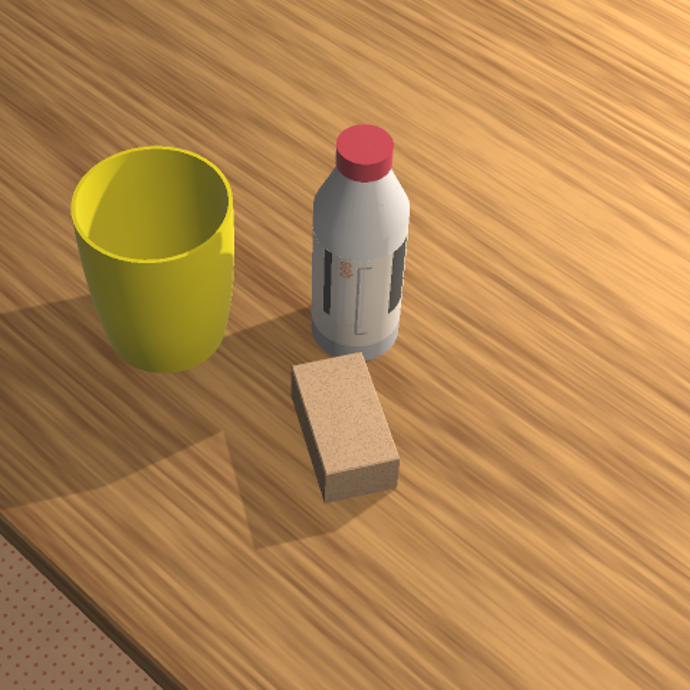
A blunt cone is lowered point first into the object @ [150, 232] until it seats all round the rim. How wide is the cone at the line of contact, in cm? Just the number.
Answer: 8.3
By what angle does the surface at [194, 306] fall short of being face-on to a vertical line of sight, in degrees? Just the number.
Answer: 87
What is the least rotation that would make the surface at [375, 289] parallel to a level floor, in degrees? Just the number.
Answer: 90
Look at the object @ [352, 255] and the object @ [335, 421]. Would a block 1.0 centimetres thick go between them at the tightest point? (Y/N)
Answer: Y
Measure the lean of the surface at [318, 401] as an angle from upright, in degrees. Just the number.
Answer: 90
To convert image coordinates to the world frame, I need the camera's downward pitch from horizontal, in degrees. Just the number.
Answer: 52
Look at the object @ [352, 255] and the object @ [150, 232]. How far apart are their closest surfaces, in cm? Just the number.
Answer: 4.4
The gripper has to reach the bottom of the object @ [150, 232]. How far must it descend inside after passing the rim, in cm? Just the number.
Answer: 10.4
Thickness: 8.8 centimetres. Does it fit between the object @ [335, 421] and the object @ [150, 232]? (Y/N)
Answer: N
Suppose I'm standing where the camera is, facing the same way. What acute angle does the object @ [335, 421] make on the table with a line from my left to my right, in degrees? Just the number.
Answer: 74
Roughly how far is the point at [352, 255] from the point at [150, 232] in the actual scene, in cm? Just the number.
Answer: 14.5
